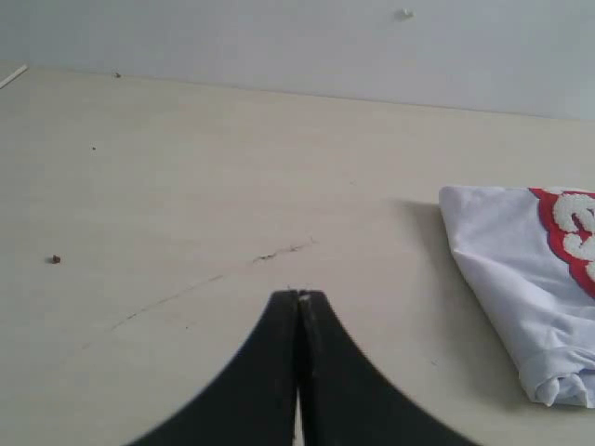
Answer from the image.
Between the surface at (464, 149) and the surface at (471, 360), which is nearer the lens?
From the camera's viewpoint, the closer of the surface at (471, 360) and the surface at (464, 149) is the surface at (471, 360).
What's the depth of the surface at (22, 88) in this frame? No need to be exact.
From where the picture was taken, the surface at (22, 88) is about 60 cm away.
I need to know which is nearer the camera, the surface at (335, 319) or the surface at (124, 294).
Looking at the surface at (335, 319) and the surface at (124, 294), what sits nearer the lens is the surface at (335, 319).
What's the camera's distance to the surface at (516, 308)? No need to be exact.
The range from the camera to the surface at (516, 308) is 32 cm.
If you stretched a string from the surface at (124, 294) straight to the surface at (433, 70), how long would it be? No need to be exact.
The distance separating the surface at (124, 294) and the surface at (433, 70) is roughly 52 cm.
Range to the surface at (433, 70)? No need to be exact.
The camera sees the surface at (433, 70) at a depth of 65 cm.
